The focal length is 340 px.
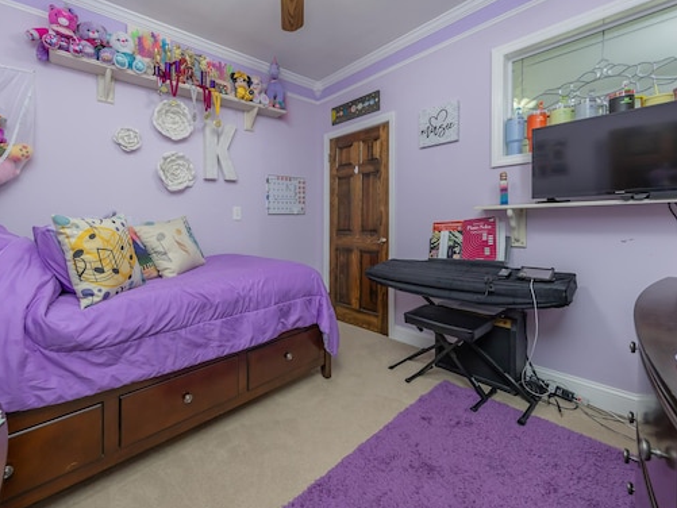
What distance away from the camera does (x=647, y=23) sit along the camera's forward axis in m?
1.98

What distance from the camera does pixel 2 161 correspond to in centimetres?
198

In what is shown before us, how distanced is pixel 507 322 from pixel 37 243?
8.46 ft

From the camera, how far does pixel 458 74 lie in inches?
104

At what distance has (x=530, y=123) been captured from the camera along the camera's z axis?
2.25m

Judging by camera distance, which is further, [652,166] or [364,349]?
[364,349]

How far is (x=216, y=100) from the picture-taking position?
9.33ft

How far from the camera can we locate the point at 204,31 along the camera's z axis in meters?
2.81

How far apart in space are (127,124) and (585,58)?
3.15 meters

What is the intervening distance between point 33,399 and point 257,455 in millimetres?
940

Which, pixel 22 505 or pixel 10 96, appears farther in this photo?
pixel 10 96

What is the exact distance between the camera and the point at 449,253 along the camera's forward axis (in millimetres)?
2635

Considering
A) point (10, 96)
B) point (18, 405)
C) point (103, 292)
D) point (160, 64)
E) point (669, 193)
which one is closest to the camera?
point (18, 405)

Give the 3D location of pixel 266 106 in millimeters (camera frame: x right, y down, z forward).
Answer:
(-670, -1370, 3212)

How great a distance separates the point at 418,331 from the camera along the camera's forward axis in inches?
120

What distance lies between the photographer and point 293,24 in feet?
5.99

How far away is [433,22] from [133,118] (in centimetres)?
244

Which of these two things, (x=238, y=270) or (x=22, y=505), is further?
(x=238, y=270)

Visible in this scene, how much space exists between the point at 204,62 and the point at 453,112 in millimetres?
2035

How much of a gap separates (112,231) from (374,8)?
2357 millimetres

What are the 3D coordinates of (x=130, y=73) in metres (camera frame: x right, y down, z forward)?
(-1.48, -1.27, 2.44)

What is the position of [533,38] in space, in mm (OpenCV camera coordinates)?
(1244, -1374, 2254)

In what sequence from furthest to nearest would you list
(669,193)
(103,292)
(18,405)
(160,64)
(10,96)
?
1. (160,64)
2. (10,96)
3. (669,193)
4. (103,292)
5. (18,405)
